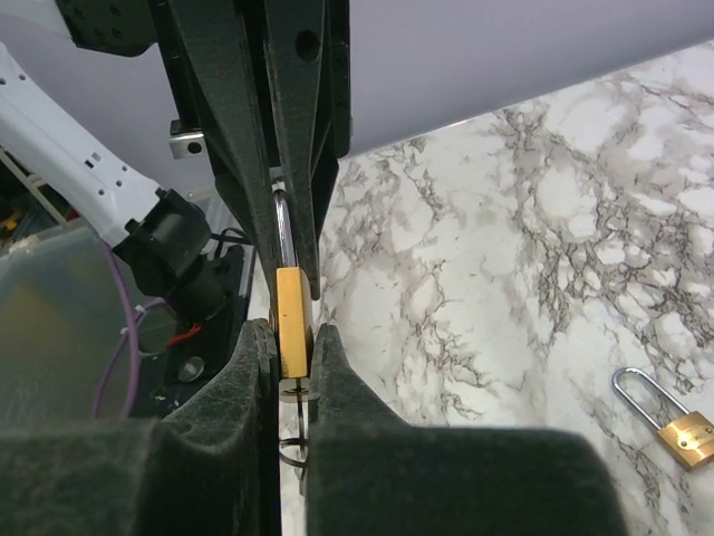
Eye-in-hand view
<question>Should the TCP slide left or right to align with the padlock?</question>
<answer>right</answer>
<question>What's the remaining forward stroke to the padlock in m?</question>
<answer>0.027</answer>
